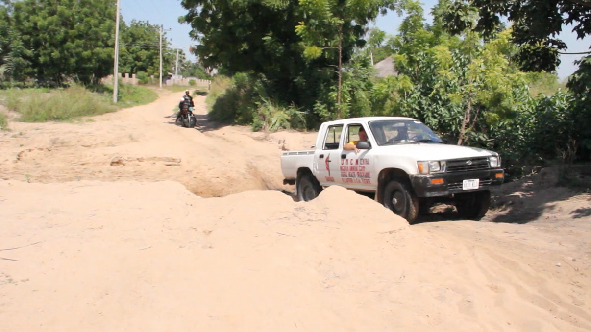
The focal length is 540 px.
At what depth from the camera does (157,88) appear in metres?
60.0

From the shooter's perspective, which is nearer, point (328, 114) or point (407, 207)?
point (407, 207)

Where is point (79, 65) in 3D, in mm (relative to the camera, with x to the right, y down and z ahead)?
(-15225, -7054, 37851)

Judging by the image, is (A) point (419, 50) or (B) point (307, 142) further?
(B) point (307, 142)

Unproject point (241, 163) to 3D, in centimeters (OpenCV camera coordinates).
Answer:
(-147, -7, 1463)

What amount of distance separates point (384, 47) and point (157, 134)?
25.0 ft

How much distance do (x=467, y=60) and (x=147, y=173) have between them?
26.3ft

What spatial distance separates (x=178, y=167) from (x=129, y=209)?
20.9 ft

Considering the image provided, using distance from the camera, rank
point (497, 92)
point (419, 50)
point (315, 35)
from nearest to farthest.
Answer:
point (497, 92) → point (419, 50) → point (315, 35)

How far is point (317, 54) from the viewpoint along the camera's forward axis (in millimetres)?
17075

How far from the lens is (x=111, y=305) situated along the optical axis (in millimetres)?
4481

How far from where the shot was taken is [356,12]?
669 inches

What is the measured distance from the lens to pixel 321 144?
9.88 metres

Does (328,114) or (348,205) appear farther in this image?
(328,114)

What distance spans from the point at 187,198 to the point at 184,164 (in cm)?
571

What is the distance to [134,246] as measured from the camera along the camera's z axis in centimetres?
539

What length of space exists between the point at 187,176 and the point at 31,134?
5.15 metres

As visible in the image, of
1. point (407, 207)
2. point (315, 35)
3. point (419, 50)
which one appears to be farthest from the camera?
point (315, 35)

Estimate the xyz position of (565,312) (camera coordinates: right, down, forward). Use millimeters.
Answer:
(2407, 1305, 4788)

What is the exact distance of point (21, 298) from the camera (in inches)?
177

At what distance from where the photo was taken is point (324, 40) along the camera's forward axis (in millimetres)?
17930

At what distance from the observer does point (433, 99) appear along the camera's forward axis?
45.0 ft

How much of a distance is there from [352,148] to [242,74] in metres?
20.8
